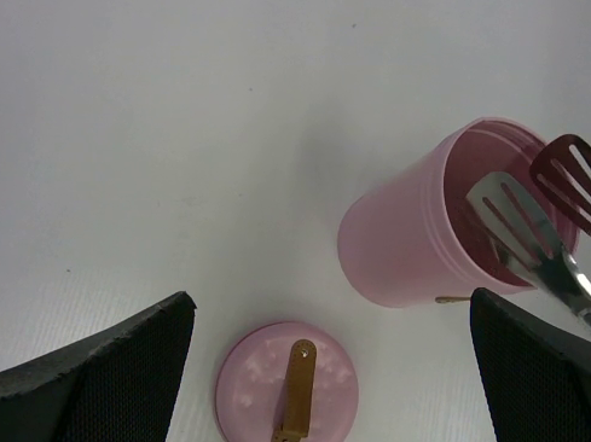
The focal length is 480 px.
> Along the direction of approach, how far does the pink pot at 412,250 lie ahead of the tips?
10.2 cm
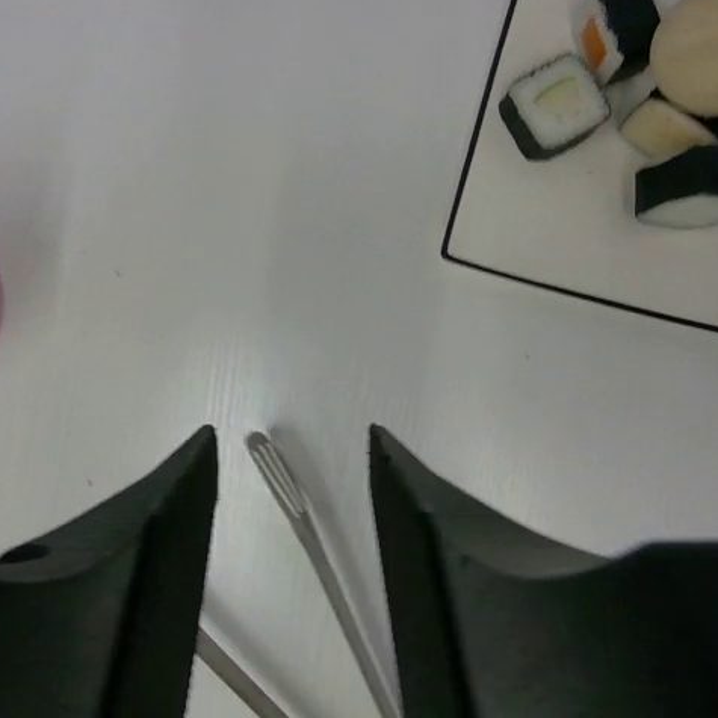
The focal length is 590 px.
> Along the direction of approach, how far does the food at 712,185 lie ahead of the tips?
15.1 cm
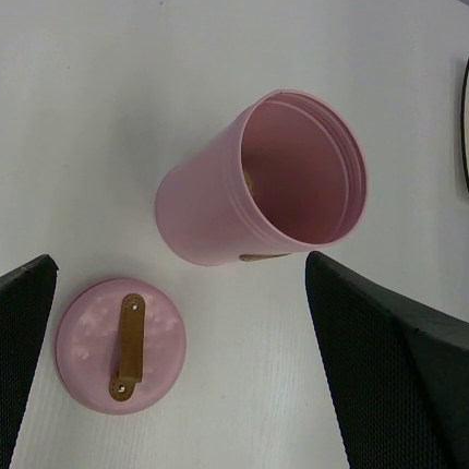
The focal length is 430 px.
> Along the direction of approach, how far does the lid at 100,316 lie ahead of the tips?
7.0 cm
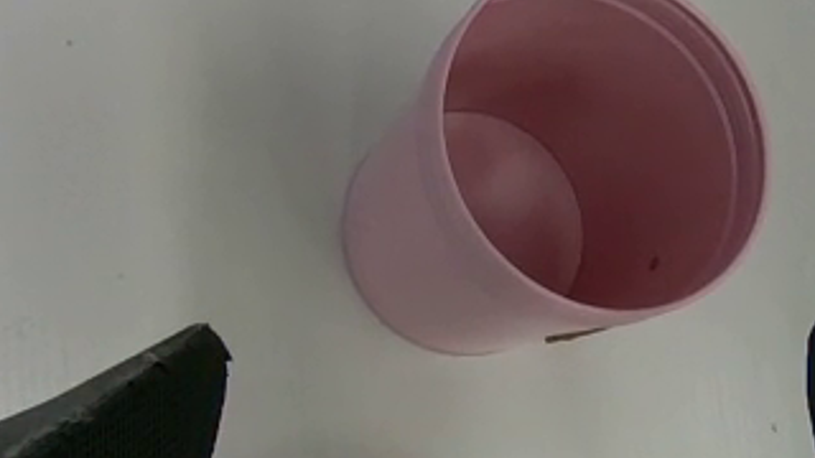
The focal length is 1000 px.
> Along the direction of approach, how far does the pink pot at 566,181 lie ahead of the tips?
20.9 cm
